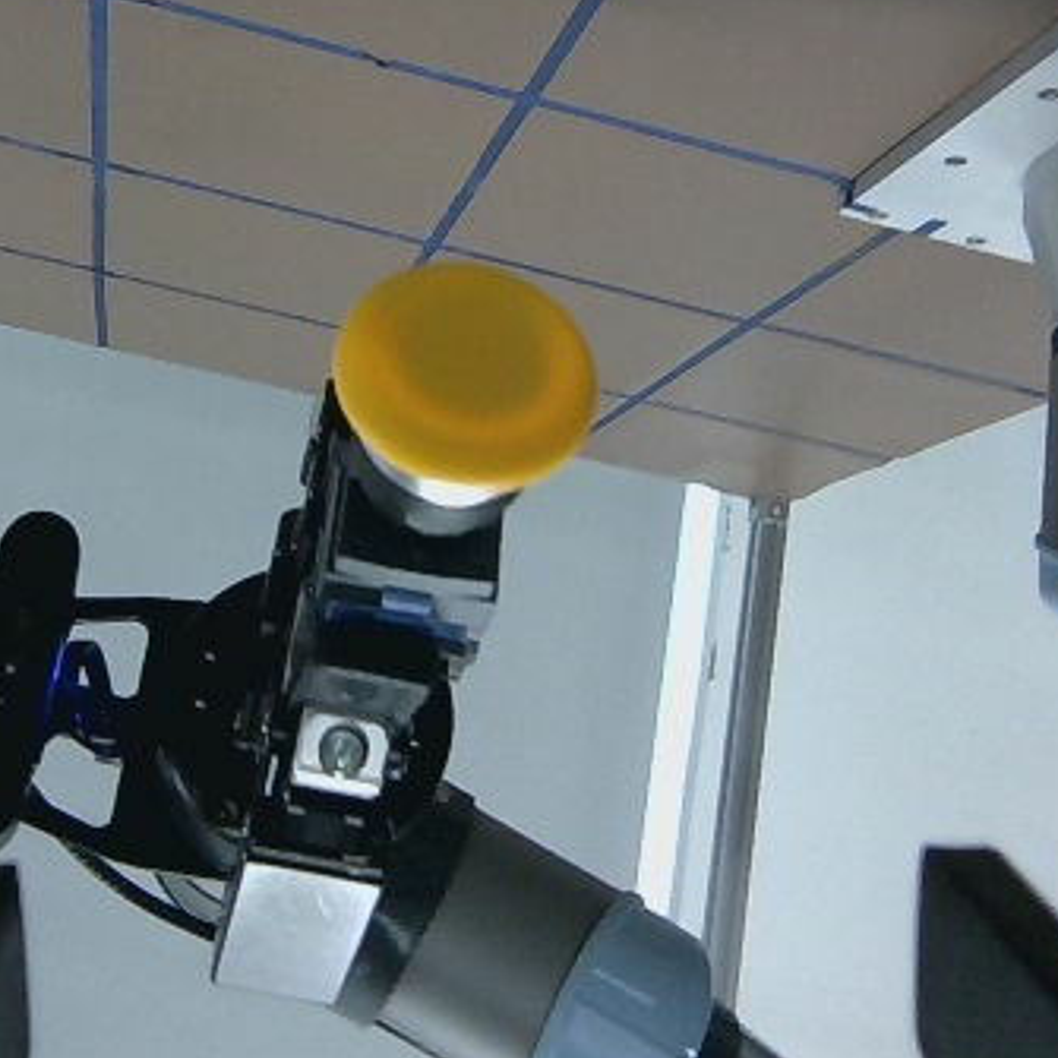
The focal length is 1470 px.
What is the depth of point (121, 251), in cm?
117.8
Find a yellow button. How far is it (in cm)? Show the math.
Position in the image: (462, 374)
Edges: (335, 349), (595, 401)
Apparent size = √((595 − 335)² + (401 − 349)²) = 265 px
Actual size ≈ 5.8 cm
Depth = focal length × actual size ÷ apparent size = 1470 × 5.8 ÷ 265 = 32.2 cm
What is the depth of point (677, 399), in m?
1.268
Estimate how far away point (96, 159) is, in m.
1.002
